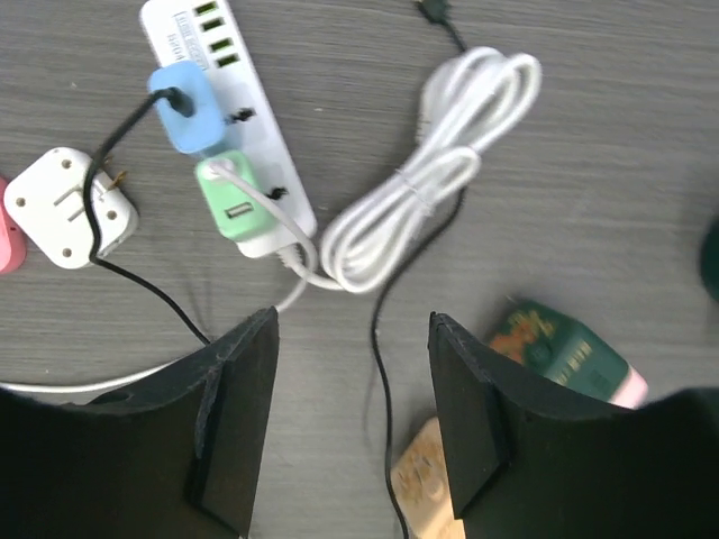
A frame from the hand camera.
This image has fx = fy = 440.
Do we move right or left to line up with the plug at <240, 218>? Left.
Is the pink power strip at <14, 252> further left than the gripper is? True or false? true
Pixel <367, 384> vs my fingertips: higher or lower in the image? In the image, pixel <367, 384> appears lower than the fingertips.
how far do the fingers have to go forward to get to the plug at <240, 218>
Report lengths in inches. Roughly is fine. Around 3 in to go.
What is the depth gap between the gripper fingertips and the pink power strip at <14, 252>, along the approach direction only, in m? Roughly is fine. Roughly 0.10 m.
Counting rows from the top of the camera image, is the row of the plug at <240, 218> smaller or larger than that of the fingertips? The row number is smaller for the plug at <240, 218>.
